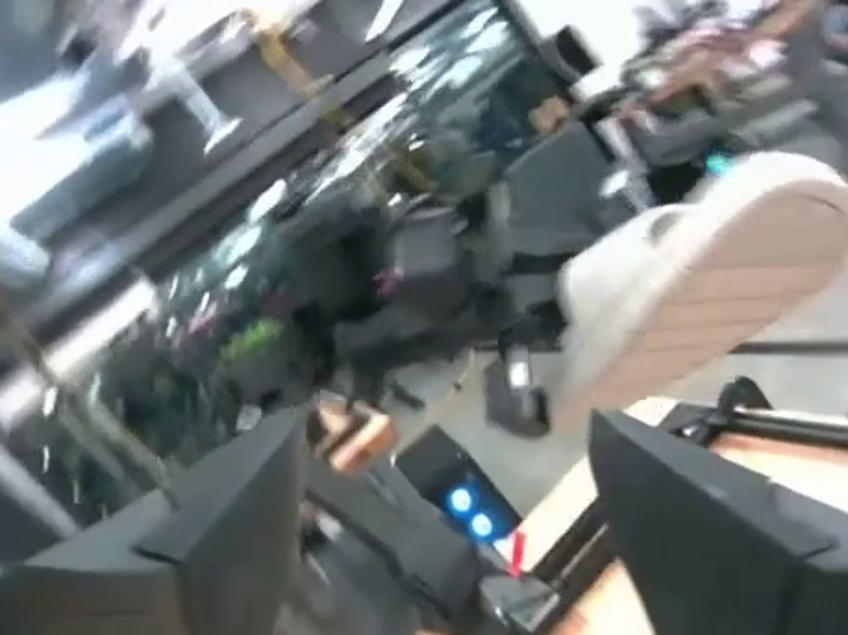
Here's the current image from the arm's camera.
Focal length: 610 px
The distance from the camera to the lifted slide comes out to 28.0 centimeters.
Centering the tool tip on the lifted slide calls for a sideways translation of 13.9 centimeters to the right.
